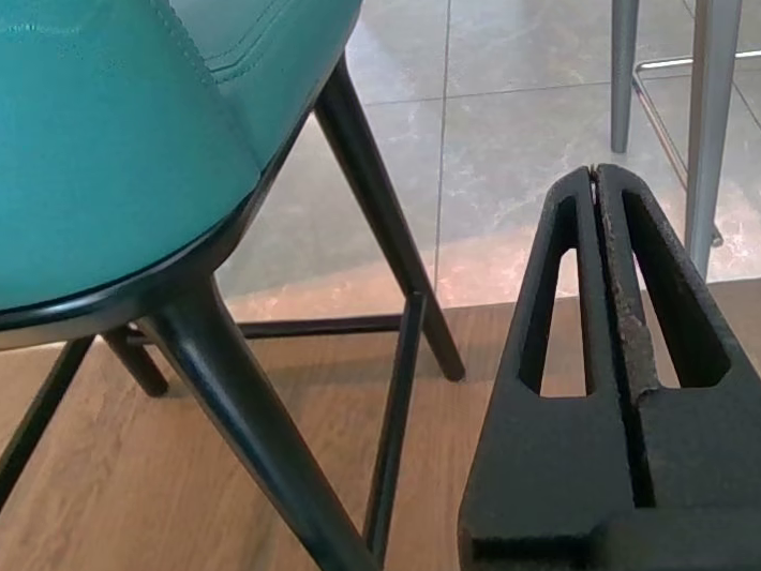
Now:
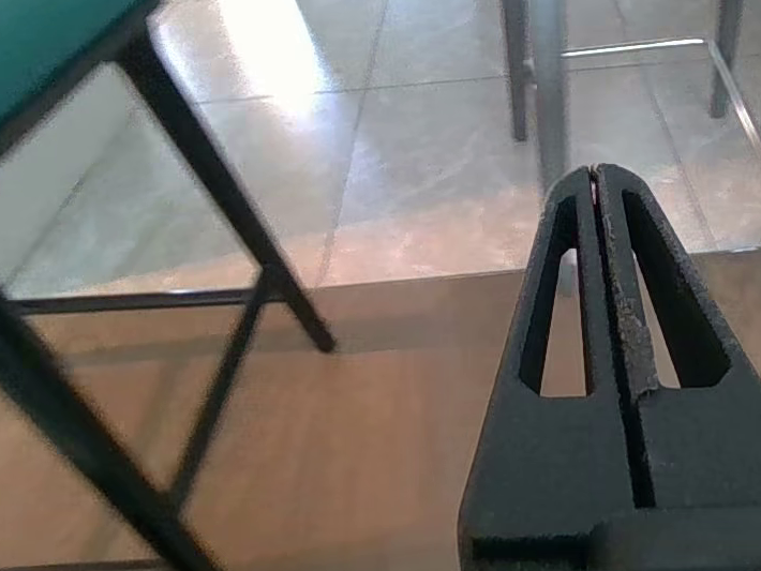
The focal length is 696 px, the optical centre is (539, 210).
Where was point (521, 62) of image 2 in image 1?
[626, 70]
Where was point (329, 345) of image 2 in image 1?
[460, 372]
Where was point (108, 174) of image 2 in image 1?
hidden
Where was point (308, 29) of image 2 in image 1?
[374, 36]
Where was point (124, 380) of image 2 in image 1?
hidden
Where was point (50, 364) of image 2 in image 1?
[287, 424]
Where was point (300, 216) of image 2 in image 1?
hidden
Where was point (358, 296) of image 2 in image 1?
[477, 319]
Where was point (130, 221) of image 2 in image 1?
hidden
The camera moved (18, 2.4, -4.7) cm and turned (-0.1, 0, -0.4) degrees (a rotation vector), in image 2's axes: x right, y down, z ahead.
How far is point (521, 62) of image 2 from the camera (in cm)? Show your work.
In image 1: (626, 70)
Lens distortion: small
Without the rotation = (626, 70) rotated by (0.1, 0, 0.4) degrees = (627, 69)
Disparity in x = 627 − 521 = 106 px
Pixels from centre = 627 − 539 = 88 px
Depth = (focal length × move right − pixels from centre × move ahead) / disparity = (696 × 18 − 88 × (-4.7)) / 106 = (12528 − (-413.6)) / 106 = 12941.6 / 106 = 122.1 cm
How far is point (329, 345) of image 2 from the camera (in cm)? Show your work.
In image 1: (460, 372)
Lens distortion: small
Without the rotation = (460, 372) rotated by (0.1, 0, 0.4) degrees = (459, 370)
Disparity in x = 459 − 329 = 130 px
Pixels from centre = 459 − 539 = -80 px
Depth = (focal length × move right − pixels from centre × move ahead) / disparity = (696 × 18 − (-80) × (-4.7)) / 130 = (12528 − 376) / 130 = 12152 / 130 = 93.5 cm
